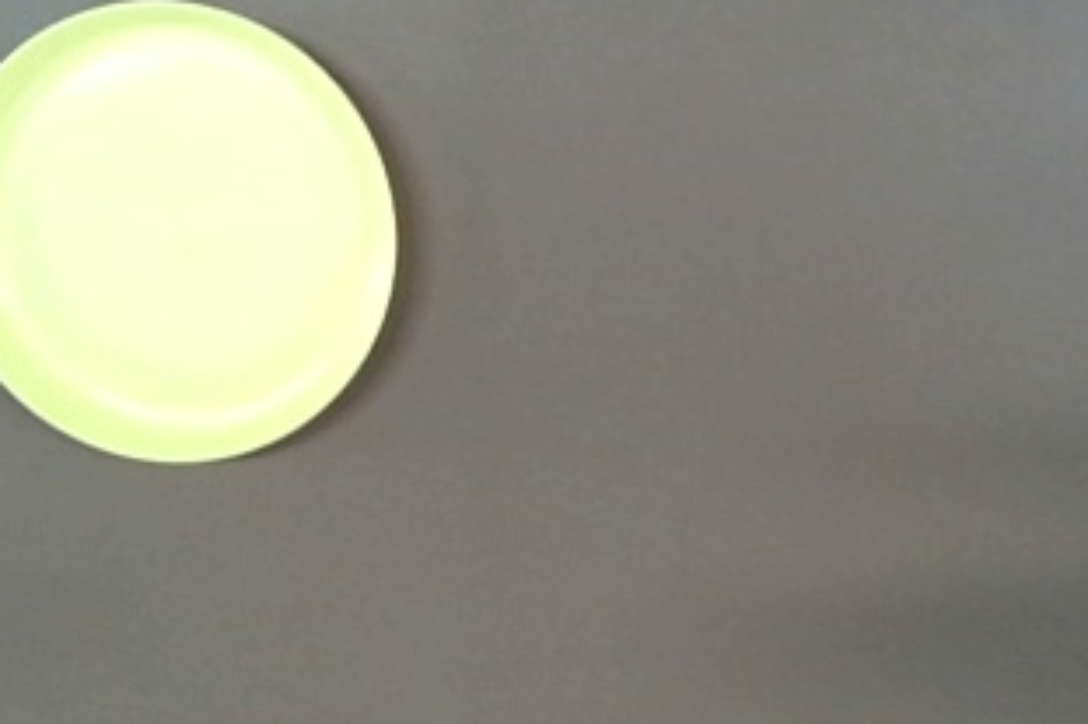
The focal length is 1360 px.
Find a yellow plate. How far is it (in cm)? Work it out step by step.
Pixel: (169, 215)
Edges: (167, 1), (167, 459)
Apparent size = 459 − 1 = 458 px
Actual size ≈ 18.4 cm
Depth = focal length × actual size ÷ apparent size = 1360 × 18.4 ÷ 458 = 54.6 cm
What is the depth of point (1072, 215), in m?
0.546
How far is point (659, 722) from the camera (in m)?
0.581
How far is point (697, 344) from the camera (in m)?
0.558
